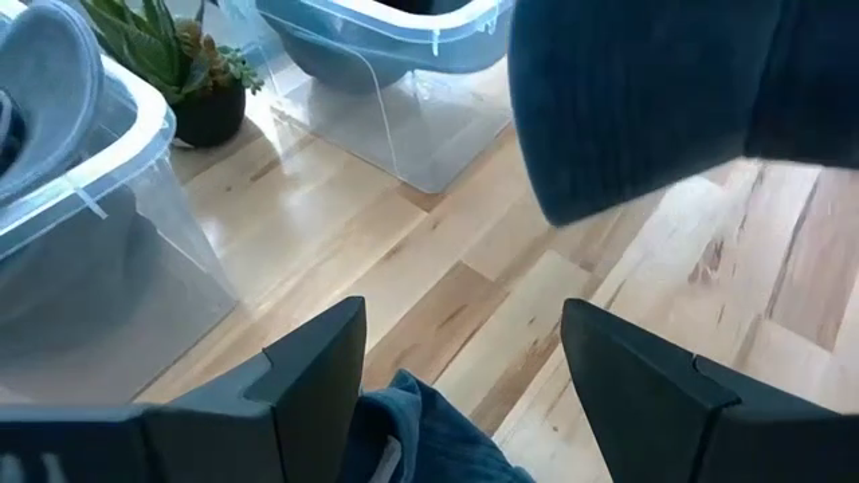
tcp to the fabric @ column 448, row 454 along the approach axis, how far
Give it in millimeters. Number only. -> 73
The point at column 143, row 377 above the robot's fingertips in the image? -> no
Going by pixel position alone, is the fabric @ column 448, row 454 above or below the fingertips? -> below
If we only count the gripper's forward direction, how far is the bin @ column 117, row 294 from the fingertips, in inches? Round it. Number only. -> 5
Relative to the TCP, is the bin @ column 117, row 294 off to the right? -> no
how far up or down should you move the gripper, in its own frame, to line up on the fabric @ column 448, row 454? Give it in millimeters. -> 119 down
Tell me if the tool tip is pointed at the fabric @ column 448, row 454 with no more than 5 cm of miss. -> no
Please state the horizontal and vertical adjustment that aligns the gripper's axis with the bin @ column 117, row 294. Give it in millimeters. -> 201 left; 61 down
